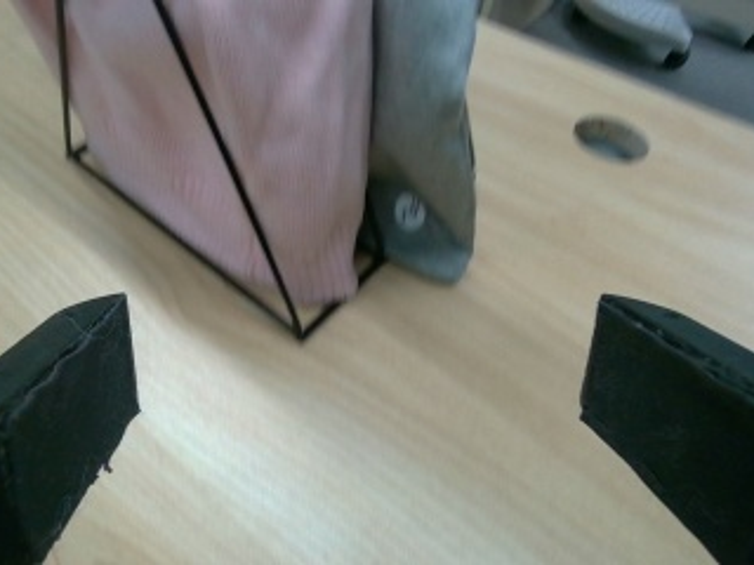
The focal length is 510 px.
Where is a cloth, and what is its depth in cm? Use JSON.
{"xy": [420, 182], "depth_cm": 21.7}
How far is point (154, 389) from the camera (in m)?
0.221
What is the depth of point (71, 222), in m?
0.277
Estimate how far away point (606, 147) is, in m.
0.340
